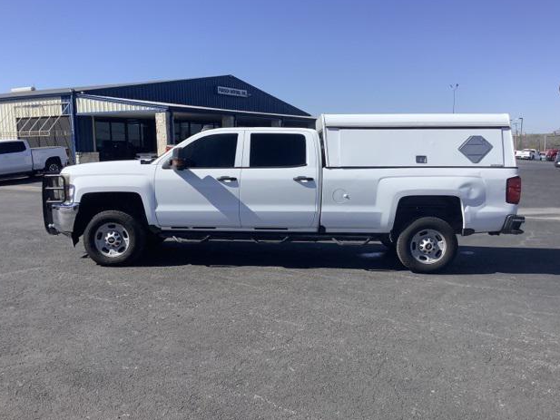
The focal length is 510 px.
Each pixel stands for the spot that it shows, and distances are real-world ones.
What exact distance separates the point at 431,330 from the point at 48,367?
348cm

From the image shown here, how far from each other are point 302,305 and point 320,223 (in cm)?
176

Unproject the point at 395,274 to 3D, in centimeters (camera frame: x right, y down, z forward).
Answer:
(162, 91, 723)

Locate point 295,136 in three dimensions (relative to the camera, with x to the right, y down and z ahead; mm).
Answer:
(223, -1062, 7396)

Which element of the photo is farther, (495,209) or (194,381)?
(495,209)

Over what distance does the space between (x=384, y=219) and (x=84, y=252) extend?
4.86 meters

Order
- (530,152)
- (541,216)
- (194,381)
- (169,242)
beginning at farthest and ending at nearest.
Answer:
(530,152)
(541,216)
(169,242)
(194,381)

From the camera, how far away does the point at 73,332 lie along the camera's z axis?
4.90 metres

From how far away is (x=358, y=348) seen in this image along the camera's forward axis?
4572 millimetres

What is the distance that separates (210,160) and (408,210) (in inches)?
116

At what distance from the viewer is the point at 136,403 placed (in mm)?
3598

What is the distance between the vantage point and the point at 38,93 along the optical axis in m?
31.9

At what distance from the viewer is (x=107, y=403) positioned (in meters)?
3.59

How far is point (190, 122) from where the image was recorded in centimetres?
4028

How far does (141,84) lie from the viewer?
33.0m

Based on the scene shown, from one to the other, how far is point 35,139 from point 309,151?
95.3ft

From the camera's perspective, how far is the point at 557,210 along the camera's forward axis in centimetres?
1437

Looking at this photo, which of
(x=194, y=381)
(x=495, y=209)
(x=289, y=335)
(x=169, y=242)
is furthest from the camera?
(x=169, y=242)

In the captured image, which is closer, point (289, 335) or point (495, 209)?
point (289, 335)

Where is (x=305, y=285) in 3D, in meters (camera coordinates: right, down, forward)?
(0.33, 0.97, 6.59)

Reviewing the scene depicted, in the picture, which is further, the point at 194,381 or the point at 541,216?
the point at 541,216

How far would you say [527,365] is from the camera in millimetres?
4268

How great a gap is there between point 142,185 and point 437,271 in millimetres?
4337
